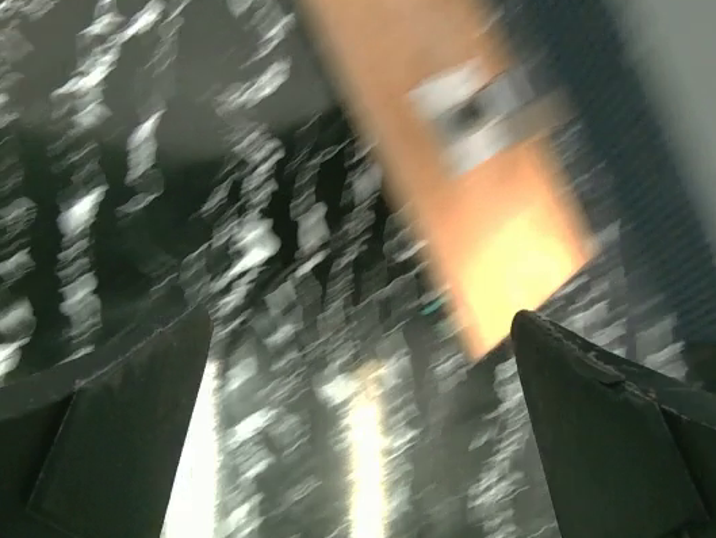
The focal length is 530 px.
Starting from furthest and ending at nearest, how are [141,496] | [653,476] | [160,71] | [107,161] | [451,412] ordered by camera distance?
1. [451,412]
2. [160,71]
3. [107,161]
4. [141,496]
5. [653,476]

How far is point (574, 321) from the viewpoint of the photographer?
594mm

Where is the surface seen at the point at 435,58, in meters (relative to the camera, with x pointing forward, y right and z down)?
(0.519, 0.077, -0.209)

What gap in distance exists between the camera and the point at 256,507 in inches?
15.43

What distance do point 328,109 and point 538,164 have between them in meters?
0.25

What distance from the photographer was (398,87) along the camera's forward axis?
493 millimetres

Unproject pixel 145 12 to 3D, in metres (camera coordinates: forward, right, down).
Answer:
(0.392, -0.160, -0.193)

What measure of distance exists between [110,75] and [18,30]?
0.196 feet

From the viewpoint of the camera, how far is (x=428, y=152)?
499 millimetres

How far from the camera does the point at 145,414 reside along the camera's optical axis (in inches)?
4.30

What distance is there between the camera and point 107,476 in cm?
9.4

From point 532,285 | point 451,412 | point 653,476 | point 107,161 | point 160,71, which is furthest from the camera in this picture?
point 532,285

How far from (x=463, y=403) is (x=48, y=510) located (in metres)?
0.46

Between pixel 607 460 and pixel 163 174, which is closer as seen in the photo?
pixel 607 460

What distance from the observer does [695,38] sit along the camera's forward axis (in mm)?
192

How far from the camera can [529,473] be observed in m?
0.53

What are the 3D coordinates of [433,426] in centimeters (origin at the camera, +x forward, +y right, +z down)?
(48.1, 6.9, 14.2)

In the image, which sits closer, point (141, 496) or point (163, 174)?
point (141, 496)

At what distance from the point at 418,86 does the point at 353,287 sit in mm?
208

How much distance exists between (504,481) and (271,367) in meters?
0.27

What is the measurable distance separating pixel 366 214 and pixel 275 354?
0.15 meters

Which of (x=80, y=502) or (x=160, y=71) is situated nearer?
(x=80, y=502)

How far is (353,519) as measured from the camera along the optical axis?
0.43 meters
